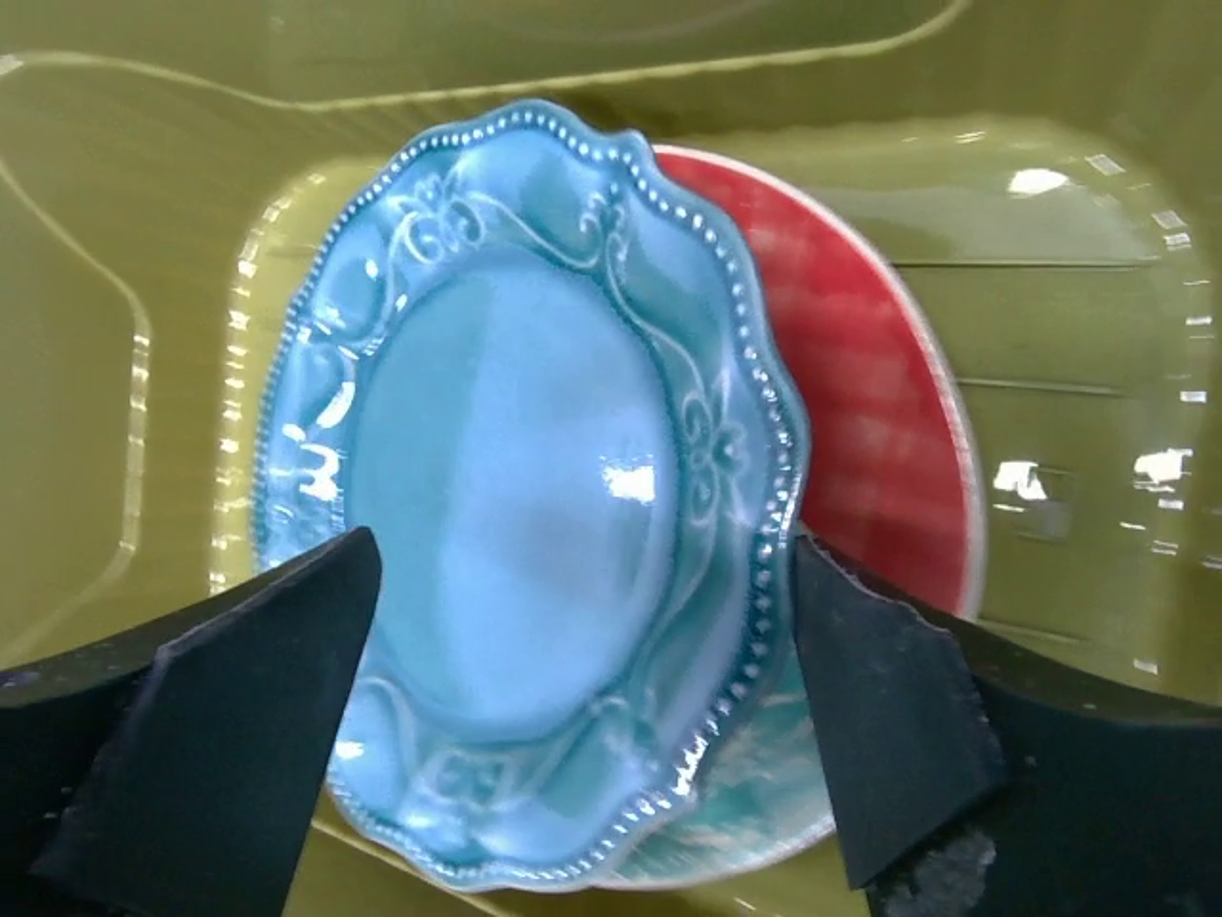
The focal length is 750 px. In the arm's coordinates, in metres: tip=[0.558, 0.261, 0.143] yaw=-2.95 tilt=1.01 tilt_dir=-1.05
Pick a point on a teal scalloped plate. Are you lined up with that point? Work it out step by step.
Teal scalloped plate: at (516, 440)
Spot straight below the gripper: (627, 547)
Error right in the image: about -0.032 m
Error up in the image: about 0.026 m
Image right, in the arm's axes = (cos(yaw), sin(yaw)) = (cos(-2.95), sin(-2.95)) = (-0.982, -0.190)
Image up, in the arm's axes = (-sin(yaw), cos(yaw)) = (0.190, -0.982)
Move = error right * image right + error up * image up = -0.032 * (-0.982, -0.190) + 0.026 * (0.190, -0.982) = (0.036, -0.019) m
Target = tip + move = (0.558, 0.261) + (0.036, -0.019) = (0.594, 0.242) m
Length of the move = sqrt(0.036^2 + (-0.019)^2) = 0.041 m
Lined up (within 0.02 m)? 0.041 >= 0.02, so no
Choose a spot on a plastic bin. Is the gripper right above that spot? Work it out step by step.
Plastic bin: at (573, 58)
Spot straight below the gripper: (627, 547)
Error right in the image: about -0.026 m
Error up in the image: about 0.130 m
Image right, in the arm's axes = (cos(yaw), sin(yaw)) = (cos(-2.95), sin(-2.95)) = (-0.982, -0.190)
Image up, in the arm's axes = (-sin(yaw), cos(yaw)) = (0.190, -0.982)
Move = error right * image right + error up * image up = -0.026 * (-0.982, -0.190) + 0.130 * (0.190, -0.982) = (0.050, -0.123) m
Target = tip + move = (0.558, 0.261) + (0.050, -0.123) = (0.608, 0.138) m
Length of the move = sqrt(0.050^2 + (-0.123)^2) = 0.133 m
Lined up (within 0.02 m)? 0.133 >= 0.02, so no
